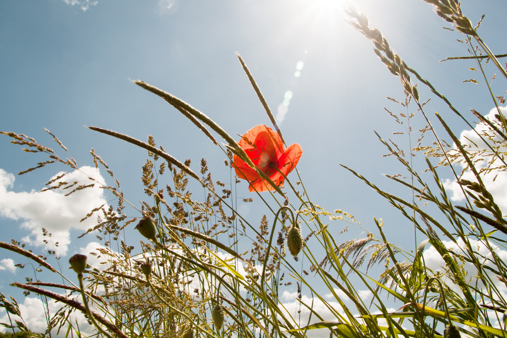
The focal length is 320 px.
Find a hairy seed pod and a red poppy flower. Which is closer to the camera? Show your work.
Hairy seed pod: pixel (294, 240), depth ≈ 18.8 cm
Red poppy flower: pixel (265, 158), depth ≈ 31.4 cm
Depths: 18.8 < 31.4
Closer: hairy seed pod
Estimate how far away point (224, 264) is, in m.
0.215
